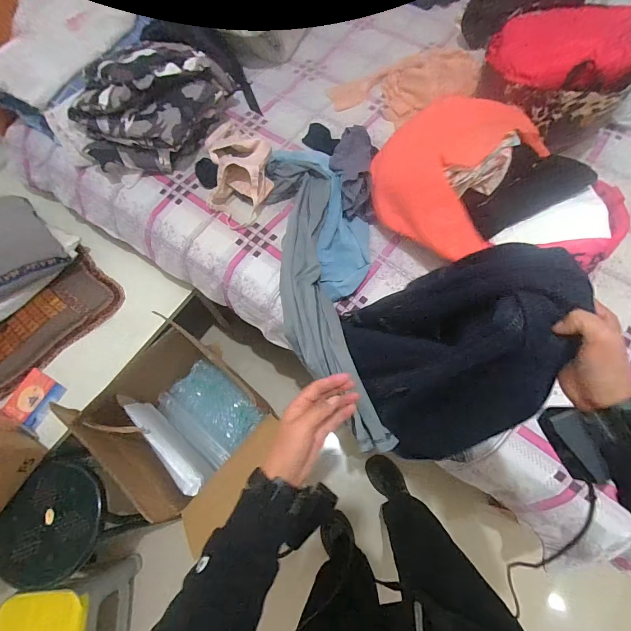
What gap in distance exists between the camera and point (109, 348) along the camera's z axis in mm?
1093

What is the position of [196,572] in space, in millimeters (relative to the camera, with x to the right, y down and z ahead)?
(-115, 247, 339)

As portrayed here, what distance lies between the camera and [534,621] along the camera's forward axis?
1.184m

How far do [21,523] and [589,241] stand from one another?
1.397 meters

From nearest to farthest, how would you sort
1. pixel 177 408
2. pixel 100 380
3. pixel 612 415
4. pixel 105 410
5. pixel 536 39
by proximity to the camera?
pixel 612 415
pixel 536 39
pixel 105 410
pixel 100 380
pixel 177 408

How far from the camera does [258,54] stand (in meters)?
1.175

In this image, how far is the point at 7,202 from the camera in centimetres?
98.9

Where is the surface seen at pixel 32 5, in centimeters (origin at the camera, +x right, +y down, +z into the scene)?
(-80.1, -87.9, 100.0)

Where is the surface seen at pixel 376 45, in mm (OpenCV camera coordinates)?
(206, -904, 1182)

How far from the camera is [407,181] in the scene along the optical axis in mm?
790

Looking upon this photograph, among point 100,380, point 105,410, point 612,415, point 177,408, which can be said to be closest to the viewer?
point 612,415

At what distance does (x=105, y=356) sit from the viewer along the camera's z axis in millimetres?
1085

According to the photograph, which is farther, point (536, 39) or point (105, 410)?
point (105, 410)

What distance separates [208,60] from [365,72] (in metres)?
0.493

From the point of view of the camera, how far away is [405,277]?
880 millimetres

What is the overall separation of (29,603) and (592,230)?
1557mm

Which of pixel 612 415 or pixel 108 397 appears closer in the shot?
pixel 612 415

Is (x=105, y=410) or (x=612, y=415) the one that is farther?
(x=105, y=410)

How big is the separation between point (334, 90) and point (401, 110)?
23.5 centimetres

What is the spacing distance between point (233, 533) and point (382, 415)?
1.178ft

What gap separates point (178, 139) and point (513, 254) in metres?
0.865

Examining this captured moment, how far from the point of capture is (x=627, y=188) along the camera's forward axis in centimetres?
97.6

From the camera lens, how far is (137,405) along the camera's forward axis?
112.1 cm
